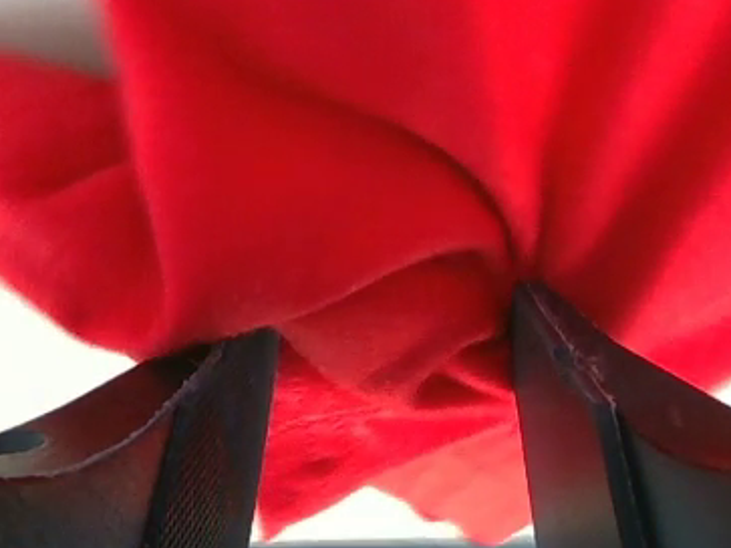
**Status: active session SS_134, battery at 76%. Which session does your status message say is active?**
The active session is SS_134.

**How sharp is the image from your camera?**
Rather soft and blurry.

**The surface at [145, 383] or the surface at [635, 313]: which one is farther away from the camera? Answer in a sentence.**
The more distant is the surface at [635, 313].

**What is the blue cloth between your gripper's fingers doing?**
The cloth is red, not blue, and it hangs in folds between your fingers.

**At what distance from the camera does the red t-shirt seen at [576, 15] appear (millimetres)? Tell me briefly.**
Looks like 112 mm.

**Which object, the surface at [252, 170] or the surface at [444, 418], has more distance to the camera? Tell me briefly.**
Probably the surface at [444, 418].

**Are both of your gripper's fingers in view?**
Yes, both are partly visible.

